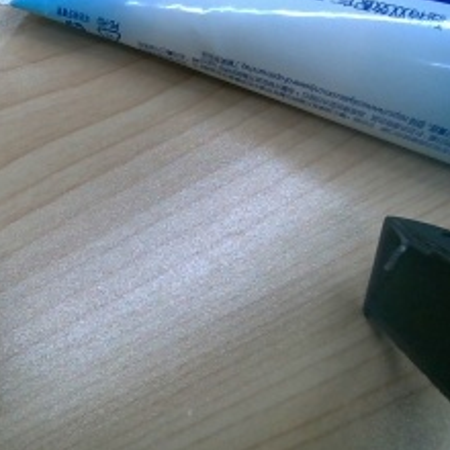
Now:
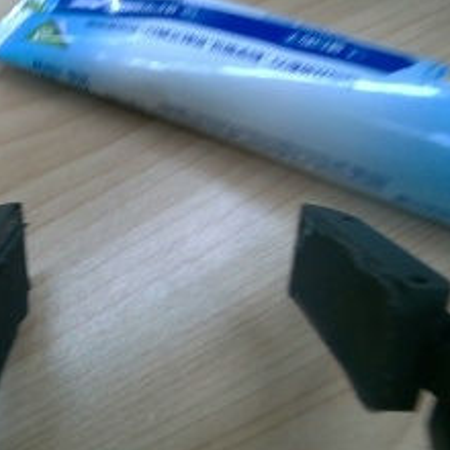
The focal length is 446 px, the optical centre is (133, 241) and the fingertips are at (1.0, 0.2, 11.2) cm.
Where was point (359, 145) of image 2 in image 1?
[443, 99]
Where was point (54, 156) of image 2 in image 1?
[80, 115]
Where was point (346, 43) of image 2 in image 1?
out of view
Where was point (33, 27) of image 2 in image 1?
out of view
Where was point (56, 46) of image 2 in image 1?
out of view
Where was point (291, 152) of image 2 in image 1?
[355, 110]
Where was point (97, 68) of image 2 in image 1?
[130, 13]
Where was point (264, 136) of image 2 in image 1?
[324, 90]
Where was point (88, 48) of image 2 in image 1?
out of view
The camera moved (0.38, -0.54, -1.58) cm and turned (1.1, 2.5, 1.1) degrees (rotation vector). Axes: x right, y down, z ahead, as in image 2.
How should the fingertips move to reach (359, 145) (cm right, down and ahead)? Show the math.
In image 1: (443, 99)
Lens distortion: small
Without the rotation = (443, 99) rotated by (-1.1, -2.5, -1.1) degrees = (411, 107)
Parallax in x = 411 - 359 = 52 px
Pixels from centre = 411 - 133 = 278 px
Depth = (focal length · move right - pixels from centre · move ahead) / parallax = (446 · 0.38 - 278 · (-1.58)) / 52 = (169.48 - (-439.24)) / 52 = 608.72 / 52 = 11.7 cm
Right of the camera = (x - centre x) · depth / focal length = (359 - 133) · 11.7 / 446 = 5.9 cm
Down from the camera = (y - centre y) · depth / focal length = (145 - 241) · 11.7 / 446 = -2.5 cm
From the fingertips = (right, down, depth) - fingertips = (5.9, -2.5, 11.7) - (1.0, 0.2, 11.2) = (4.9, -2.7, 0.5) cm
If I closed now, would that point be between the fingertips? no
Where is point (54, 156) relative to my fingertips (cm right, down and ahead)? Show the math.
In image 1: (80, 115)
Lens distortion: small
Without the rotation = (80, 115) rotated by (-1.1, -2.5, -1.1) degrees = (58, 125)
Parallax in y = 125 - 156 = -31 px
Pixels from centre = 125 - 241 = -116 px
Depth = (focal length · move down - pixels from centre · move ahead) / parallax = (446 · (-0.54) - (-116) · (-1.58)) / (-31) = (-240.84 - 183.28) / (-31) = -424.12 / (-31) = 13.7 cm
Right of the camera = (x - centre x) · depth / focal length = (54 - 133) · 13.7 / 446 = -2.4 cm
Down from the camera = (y - centre y) · depth / focal length = (156 - 241) · 13.7 / 446 = -2.6 cm
From the fingertips = (right, down, depth) - fingertips = (-2.4, -2.6, 13.7) - (1.0, 0.2, 11.2) = (-3.4, -2.8, 2.5) cm
If I closed now, would that point be between the fingertips? no
